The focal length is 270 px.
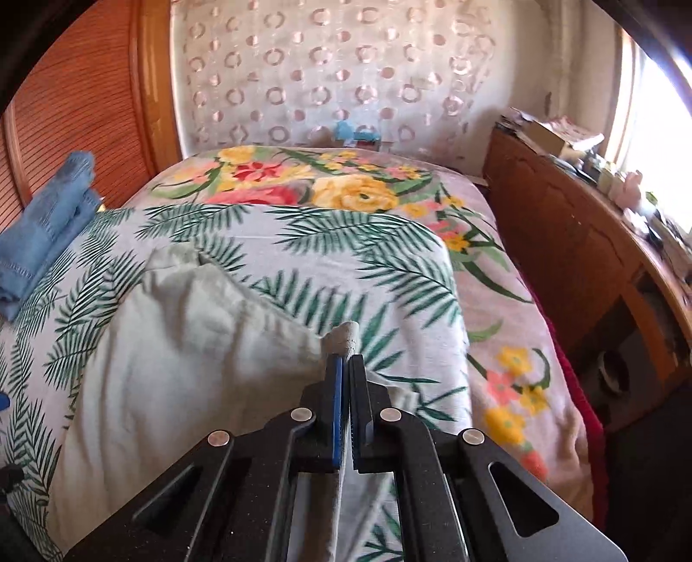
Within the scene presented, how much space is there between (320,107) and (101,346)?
7.011 feet

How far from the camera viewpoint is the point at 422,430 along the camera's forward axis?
0.072 meters

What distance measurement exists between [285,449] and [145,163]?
58.36 inches

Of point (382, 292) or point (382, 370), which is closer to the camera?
point (382, 370)

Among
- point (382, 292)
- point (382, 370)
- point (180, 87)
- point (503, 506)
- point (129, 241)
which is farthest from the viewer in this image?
point (180, 87)

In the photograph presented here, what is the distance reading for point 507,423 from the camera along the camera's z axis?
349 mm

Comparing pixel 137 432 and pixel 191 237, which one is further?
pixel 191 237

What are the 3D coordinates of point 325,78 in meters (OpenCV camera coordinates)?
(-0.095, -1.604, 1.517)

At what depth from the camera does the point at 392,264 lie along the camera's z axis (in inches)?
7.87

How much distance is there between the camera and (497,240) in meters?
0.729

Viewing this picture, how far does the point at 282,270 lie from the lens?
192mm

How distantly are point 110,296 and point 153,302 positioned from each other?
0.183ft

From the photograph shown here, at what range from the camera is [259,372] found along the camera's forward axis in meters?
0.135

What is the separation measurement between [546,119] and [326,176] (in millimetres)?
1737

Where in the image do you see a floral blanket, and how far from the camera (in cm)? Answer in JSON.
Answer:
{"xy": [354, 190], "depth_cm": 89.8}

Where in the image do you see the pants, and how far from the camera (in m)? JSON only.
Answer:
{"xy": [190, 337], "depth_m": 0.145}

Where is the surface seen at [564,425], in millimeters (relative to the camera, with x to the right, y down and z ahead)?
(395, 212, 339)

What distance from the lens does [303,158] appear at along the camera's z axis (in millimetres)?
1107

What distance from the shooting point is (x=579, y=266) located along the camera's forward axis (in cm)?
91.9

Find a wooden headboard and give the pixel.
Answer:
[86,113]
